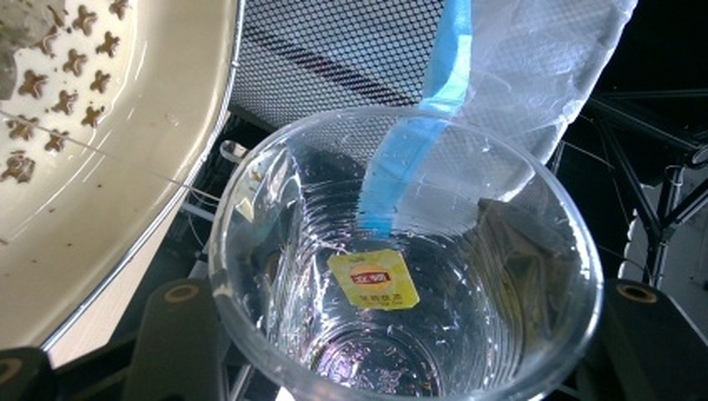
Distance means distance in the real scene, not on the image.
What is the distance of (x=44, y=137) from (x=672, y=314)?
0.15 m

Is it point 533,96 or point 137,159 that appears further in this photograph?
point 533,96

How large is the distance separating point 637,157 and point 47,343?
114.4 centimetres

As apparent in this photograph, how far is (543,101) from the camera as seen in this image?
174 mm

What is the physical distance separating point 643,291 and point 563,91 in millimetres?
131

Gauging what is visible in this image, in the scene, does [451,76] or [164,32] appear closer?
[164,32]

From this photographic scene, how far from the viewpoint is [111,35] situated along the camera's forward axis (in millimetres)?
103

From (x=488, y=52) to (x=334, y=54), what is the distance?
80 mm

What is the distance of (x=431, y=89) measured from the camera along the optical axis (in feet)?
0.55

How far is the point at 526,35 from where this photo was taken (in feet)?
0.56

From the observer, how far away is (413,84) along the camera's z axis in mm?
196

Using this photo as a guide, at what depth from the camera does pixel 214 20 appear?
0.375 feet

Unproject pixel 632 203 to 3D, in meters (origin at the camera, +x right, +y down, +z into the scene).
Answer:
(0.685, 0.007, 0.885)

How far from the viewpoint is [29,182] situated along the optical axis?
98 millimetres

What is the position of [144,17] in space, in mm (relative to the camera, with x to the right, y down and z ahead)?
(-64, -56, 110)

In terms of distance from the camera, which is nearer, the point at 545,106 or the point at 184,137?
the point at 184,137

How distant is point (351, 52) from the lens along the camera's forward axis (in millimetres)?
197
